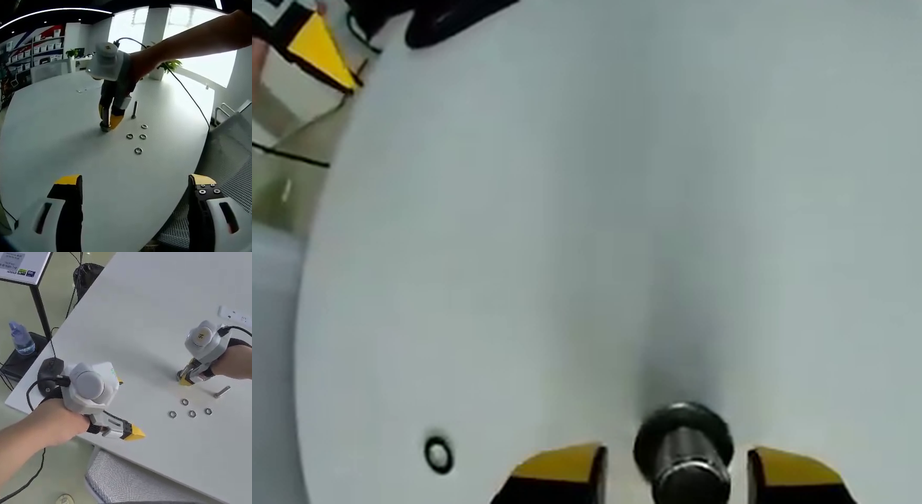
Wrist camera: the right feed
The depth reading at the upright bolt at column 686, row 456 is 3 inches.
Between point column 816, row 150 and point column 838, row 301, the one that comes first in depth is point column 838, row 301.
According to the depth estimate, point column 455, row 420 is 6 inches from the camera.
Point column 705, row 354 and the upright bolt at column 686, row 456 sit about 3 inches from each other.
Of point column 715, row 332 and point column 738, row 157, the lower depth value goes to point column 715, row 332.
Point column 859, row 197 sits 6 inches from the camera.
